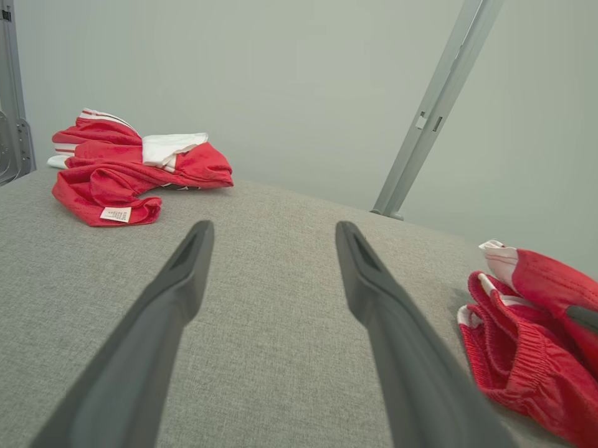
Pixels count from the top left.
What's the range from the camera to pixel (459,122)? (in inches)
25.2 inches
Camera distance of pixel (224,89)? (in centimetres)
58.9 centimetres
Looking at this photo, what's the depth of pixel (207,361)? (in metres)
0.197 metres
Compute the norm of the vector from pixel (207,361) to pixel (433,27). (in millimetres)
653 millimetres
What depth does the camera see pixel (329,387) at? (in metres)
0.212 metres
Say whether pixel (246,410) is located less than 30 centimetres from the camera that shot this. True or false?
true
